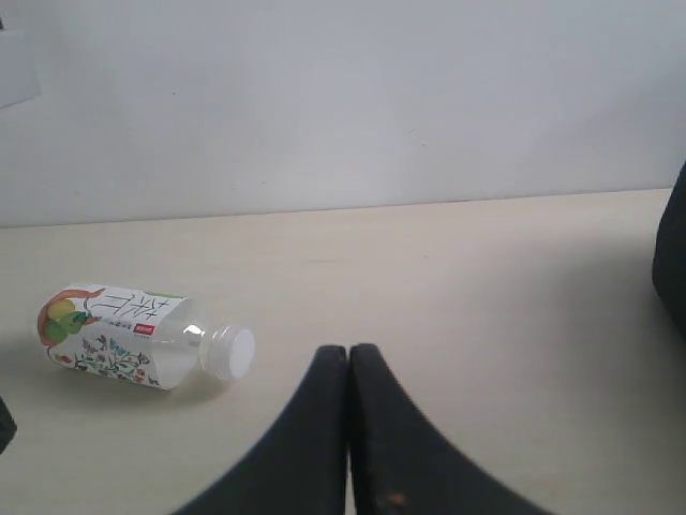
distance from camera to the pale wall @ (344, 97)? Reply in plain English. The estimated depth of the pale wall @ (344, 97) from the camera is 49.0cm.
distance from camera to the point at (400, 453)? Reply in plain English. The estimated depth of the point at (400, 453) from the camera is 7.5cm.
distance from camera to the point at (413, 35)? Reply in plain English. The estimated depth of the point at (413, 35) from the camera is 46.4cm.
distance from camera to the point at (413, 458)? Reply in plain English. The estimated depth of the point at (413, 458) from the camera is 7.3cm.
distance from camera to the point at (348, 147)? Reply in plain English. The estimated depth of the point at (348, 147) from the camera is 51.7cm.
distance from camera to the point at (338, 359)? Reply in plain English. The estimated depth of the point at (338, 359) from the camera is 10.7cm.
